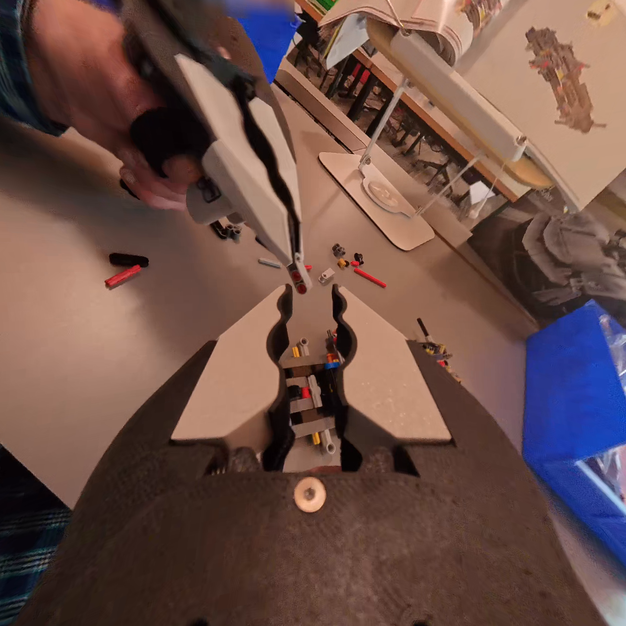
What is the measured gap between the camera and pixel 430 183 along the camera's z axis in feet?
11.726

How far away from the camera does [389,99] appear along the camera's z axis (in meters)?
1.670

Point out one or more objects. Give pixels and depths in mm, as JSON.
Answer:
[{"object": "small grey beam", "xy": [299, 276], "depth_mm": 151}, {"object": "table", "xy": [67, 338], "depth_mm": 151}]

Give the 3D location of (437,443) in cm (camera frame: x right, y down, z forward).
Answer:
(3.0, 3.1, 6.3)

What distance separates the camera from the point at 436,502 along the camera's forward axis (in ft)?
0.159

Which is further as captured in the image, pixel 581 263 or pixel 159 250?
pixel 581 263

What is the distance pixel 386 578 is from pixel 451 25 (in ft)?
1.522

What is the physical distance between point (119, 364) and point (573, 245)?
673 mm

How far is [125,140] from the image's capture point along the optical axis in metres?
0.162

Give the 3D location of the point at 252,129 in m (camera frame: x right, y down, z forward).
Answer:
(-0.035, -0.105, 0.149)

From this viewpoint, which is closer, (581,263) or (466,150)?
(581,263)

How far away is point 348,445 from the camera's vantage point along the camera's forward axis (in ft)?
0.639

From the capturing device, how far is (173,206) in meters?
0.204

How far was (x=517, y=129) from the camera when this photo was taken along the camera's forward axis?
311 mm

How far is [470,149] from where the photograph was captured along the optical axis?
1.403 m

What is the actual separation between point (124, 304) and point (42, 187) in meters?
0.109

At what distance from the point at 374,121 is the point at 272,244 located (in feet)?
7.017

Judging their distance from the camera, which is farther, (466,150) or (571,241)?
(466,150)
